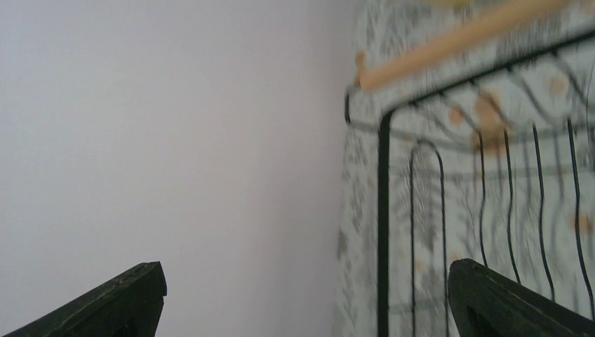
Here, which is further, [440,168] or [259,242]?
[259,242]

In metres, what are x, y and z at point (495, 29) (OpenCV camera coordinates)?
(0.113, -0.079, 0.173)

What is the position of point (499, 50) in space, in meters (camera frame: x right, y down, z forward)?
(0.239, -0.139, 0.356)

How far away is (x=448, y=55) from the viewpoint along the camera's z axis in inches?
7.89

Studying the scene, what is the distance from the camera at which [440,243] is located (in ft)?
1.298

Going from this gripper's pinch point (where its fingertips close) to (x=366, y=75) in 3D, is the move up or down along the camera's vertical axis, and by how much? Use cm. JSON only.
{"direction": "up", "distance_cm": 11.1}

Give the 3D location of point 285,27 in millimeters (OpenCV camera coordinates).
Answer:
(-22, -238, 513)

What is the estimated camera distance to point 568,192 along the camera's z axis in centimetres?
29.0

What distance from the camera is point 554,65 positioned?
310 mm

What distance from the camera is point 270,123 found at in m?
0.495

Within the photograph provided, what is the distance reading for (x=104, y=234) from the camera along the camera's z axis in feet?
1.215

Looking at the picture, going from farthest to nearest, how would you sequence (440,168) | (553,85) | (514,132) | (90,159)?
(440,168), (90,159), (514,132), (553,85)

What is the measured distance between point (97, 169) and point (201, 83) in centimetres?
17.5

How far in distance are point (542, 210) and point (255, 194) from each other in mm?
361

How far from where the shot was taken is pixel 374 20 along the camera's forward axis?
542 mm

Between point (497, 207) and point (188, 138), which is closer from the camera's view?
point (497, 207)

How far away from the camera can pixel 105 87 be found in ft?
1.218

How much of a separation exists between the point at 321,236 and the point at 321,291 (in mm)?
100

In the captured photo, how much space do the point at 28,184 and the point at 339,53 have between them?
20.06 inches

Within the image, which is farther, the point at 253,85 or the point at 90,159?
the point at 253,85

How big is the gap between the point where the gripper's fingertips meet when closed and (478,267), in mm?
49

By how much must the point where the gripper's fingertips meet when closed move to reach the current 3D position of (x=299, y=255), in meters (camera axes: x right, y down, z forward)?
(0.000, 0.116, 0.429)

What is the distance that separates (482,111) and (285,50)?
0.314 metres

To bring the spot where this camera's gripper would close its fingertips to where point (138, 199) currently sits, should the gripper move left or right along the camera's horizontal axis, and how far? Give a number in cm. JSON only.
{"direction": "left", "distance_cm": 20.8}

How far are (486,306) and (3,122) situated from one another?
45.2 cm

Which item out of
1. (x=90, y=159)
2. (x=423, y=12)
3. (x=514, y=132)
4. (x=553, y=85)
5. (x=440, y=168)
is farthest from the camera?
(x=423, y=12)

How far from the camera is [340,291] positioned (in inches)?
21.60
